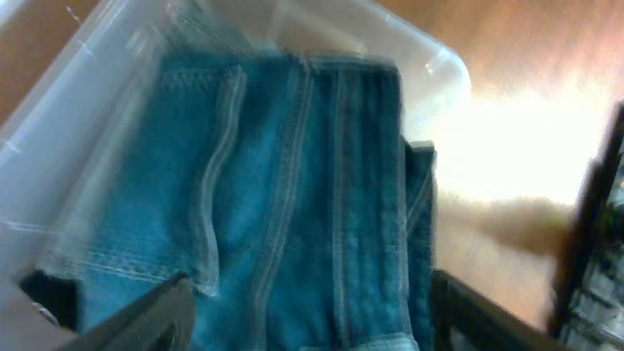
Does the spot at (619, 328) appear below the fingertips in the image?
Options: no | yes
yes
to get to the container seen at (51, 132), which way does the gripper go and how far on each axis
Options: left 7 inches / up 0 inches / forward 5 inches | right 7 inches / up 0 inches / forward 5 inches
left 7 inches / up 0 inches / forward 5 inches
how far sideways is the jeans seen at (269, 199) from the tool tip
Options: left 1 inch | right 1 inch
left 1 inch
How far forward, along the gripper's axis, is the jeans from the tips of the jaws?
4 inches
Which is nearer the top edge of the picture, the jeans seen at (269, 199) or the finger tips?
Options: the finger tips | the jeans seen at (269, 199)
the jeans seen at (269, 199)
